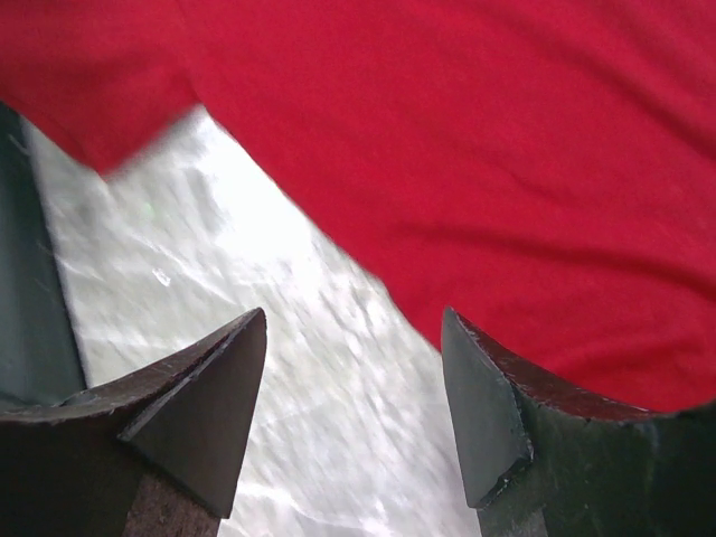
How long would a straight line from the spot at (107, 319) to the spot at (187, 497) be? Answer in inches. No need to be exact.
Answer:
about 11 inches
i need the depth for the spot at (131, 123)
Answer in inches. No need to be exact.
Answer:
about 12 inches
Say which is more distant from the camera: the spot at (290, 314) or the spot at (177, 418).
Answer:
the spot at (290, 314)
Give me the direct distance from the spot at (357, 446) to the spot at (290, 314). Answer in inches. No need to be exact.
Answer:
about 4 inches
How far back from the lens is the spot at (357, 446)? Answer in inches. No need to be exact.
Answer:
about 11 inches
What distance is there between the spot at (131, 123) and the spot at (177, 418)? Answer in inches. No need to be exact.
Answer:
about 12 inches
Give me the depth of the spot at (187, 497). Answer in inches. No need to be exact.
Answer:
about 3 inches
